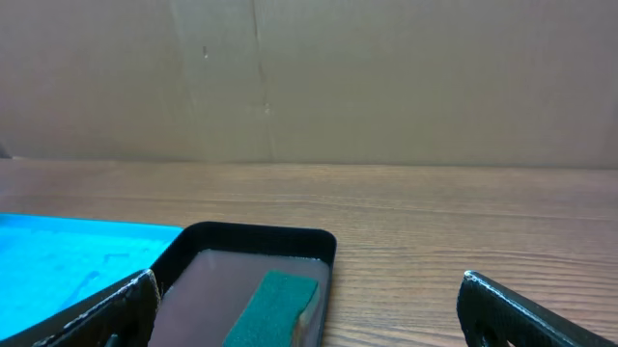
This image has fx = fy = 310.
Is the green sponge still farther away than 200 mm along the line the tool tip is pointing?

no

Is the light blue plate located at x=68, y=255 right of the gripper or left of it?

For the light blue plate, it's left.

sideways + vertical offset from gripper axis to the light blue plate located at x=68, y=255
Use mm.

It's 314 mm left and 198 mm down in the gripper's frame.

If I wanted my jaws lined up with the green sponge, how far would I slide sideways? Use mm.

It's 27 mm left.

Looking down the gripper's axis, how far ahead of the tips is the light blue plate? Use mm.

The light blue plate: 250 mm.

